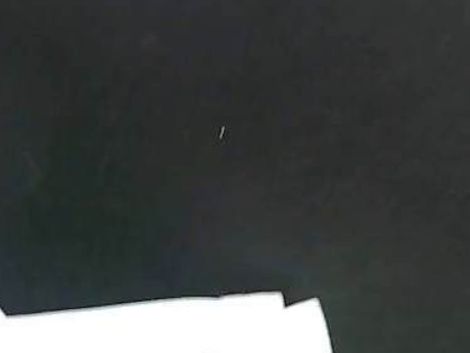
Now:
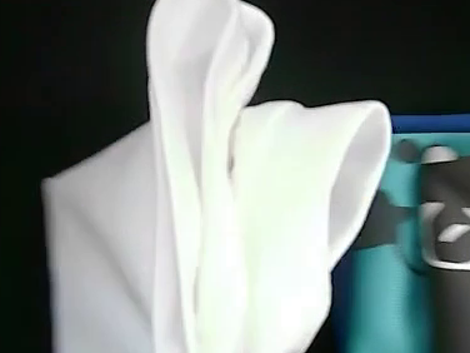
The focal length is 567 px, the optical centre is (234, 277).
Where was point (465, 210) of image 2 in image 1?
out of view
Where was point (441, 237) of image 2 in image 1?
out of view
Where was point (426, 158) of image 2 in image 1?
out of view
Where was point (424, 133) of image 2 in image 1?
out of view
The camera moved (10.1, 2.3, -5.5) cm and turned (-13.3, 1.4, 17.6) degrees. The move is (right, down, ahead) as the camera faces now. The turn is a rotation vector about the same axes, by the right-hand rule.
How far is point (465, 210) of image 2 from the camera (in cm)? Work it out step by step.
In image 1: out of view, so can't triangulate
Depth ≈ 20.6 cm
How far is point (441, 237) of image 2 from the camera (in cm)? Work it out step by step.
In image 1: out of view, so can't triangulate
Depth ≈ 20.6 cm
